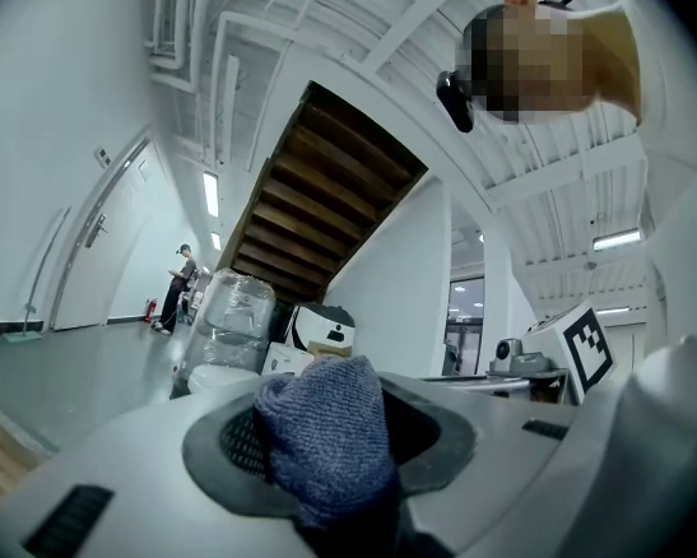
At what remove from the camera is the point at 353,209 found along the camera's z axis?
73.95 inches

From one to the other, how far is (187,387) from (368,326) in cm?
148.6

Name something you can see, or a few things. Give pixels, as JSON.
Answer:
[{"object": "cloth", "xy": [325, 435]}]

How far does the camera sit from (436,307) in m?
1.259

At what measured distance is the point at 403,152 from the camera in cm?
162.0

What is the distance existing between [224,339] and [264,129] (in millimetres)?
1831

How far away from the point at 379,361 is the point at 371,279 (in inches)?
31.79

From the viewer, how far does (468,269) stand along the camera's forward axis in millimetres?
6679

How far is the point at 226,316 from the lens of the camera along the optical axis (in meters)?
1.164

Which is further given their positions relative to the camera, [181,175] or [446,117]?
[181,175]

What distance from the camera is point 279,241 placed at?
80.72 inches

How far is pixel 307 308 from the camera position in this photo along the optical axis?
1.574 m

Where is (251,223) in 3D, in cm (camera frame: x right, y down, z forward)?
(-104.1, -61.1, 188.7)

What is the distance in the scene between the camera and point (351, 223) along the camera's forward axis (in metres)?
2.044

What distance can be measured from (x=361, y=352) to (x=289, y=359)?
0.767 metres

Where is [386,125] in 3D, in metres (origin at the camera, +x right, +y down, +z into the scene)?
(0.313, -1.154, 1.231)

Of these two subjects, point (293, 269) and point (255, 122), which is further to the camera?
point (293, 269)

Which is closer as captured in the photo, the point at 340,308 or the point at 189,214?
the point at 340,308
